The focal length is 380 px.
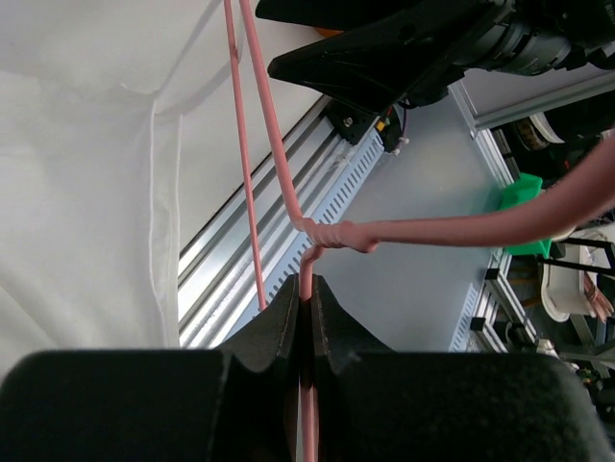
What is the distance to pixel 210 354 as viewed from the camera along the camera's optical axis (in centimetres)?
3.5

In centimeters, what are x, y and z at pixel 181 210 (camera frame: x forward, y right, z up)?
(37.0, -12.6, 2.6)

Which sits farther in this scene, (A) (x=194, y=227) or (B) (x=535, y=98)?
(B) (x=535, y=98)

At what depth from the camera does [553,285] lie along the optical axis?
221.7 cm

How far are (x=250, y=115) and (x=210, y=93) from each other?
5.1 cm

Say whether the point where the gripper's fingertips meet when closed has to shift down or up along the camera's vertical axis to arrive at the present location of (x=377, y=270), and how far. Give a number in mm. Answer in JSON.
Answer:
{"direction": "down", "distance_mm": 33}

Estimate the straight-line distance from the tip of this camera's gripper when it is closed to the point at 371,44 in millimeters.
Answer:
141

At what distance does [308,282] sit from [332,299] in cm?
1.4

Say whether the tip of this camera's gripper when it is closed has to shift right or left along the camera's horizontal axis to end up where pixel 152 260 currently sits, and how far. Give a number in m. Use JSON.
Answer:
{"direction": "left", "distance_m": 0.144}

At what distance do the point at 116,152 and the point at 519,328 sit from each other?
0.873 meters

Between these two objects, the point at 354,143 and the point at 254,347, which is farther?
the point at 354,143

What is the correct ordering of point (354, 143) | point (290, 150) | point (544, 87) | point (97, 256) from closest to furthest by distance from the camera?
point (97, 256)
point (290, 150)
point (354, 143)
point (544, 87)

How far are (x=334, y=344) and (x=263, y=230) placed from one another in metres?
0.358

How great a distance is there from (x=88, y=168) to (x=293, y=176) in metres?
0.226

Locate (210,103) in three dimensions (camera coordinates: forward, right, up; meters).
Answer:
(0.403, -0.106, 0.143)

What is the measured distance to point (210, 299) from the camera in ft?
1.246

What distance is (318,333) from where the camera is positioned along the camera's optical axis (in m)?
0.088

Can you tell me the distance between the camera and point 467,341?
2.349ft

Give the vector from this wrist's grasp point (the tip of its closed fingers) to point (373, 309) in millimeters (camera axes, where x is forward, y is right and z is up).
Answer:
(395, 94, -87)

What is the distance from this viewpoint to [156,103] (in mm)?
363

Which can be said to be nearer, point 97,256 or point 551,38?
point 551,38

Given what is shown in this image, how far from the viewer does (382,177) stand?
59.3 centimetres

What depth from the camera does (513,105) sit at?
2.570ft

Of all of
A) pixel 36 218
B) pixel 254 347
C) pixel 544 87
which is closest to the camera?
pixel 254 347

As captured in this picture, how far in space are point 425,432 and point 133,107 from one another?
38.8cm

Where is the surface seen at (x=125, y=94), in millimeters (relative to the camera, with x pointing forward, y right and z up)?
(345, -170, 131)

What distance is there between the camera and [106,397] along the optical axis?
0.103 ft
